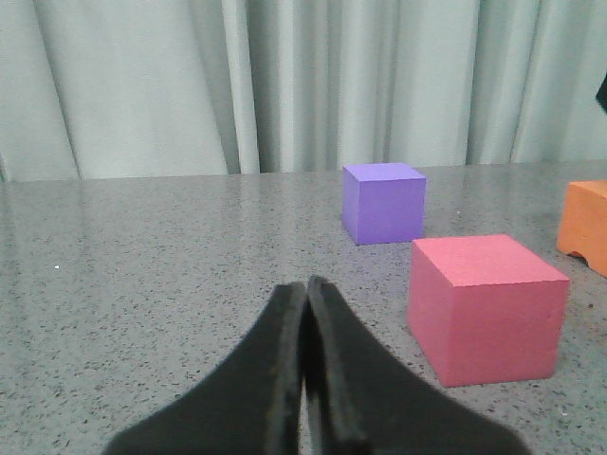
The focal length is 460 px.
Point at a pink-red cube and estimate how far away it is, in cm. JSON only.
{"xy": [486, 306], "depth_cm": 22.8}
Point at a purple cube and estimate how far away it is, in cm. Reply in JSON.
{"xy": [384, 203], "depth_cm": 40.4}
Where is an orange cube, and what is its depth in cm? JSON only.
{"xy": [585, 225], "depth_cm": 36.8}
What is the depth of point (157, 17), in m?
0.581
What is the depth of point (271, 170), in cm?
68.2
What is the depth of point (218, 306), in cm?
31.7
